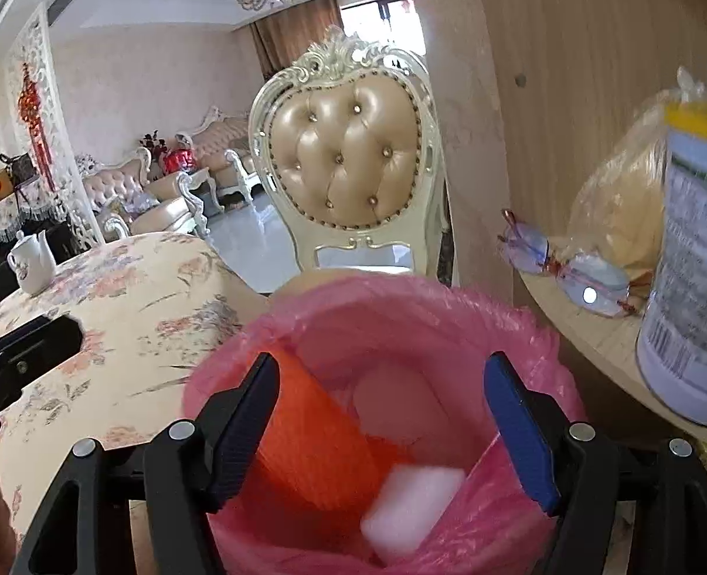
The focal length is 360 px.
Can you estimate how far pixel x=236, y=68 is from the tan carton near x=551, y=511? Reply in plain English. This photo doesn't show any tan carton.
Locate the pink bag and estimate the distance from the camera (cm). x=525, y=345, 20.5 cm
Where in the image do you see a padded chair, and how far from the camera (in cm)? x=343, y=175, 85.8 cm
